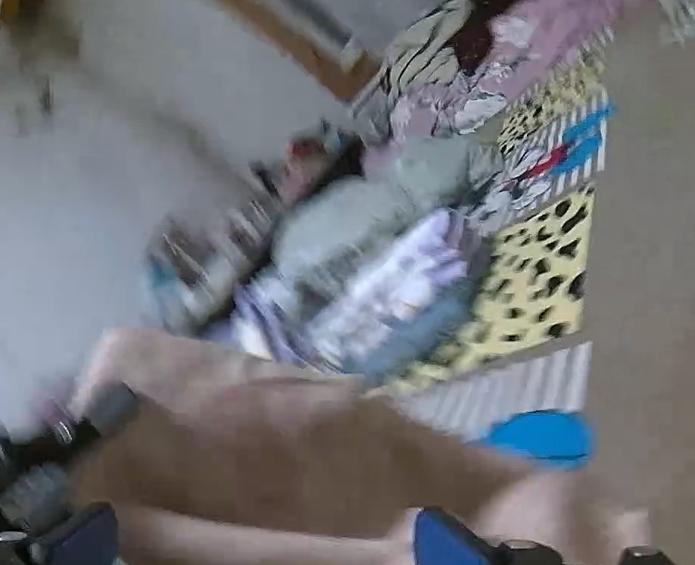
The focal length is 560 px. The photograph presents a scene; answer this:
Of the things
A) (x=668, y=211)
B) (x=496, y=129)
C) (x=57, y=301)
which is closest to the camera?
(x=668, y=211)

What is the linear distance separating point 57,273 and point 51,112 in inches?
31.95

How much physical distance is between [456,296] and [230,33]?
73.60 inches

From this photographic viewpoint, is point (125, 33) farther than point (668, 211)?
Yes

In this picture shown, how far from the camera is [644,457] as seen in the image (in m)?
0.29

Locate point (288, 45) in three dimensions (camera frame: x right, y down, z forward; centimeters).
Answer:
(-19.7, -92.3, 204.4)

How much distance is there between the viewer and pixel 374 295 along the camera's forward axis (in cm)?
71.0

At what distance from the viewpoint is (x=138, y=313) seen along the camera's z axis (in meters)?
2.03

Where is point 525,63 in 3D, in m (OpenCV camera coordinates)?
(0.434, -0.531, 1.238)

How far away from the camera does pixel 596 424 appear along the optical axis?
0.35 m

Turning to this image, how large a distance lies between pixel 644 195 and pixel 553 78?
72.3 cm

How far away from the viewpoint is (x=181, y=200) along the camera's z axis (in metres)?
2.38

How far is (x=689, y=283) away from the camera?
36.4 centimetres

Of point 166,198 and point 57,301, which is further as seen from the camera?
point 166,198

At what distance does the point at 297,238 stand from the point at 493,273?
0.58m

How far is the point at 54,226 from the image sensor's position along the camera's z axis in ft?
6.55

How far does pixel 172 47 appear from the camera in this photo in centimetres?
221.7
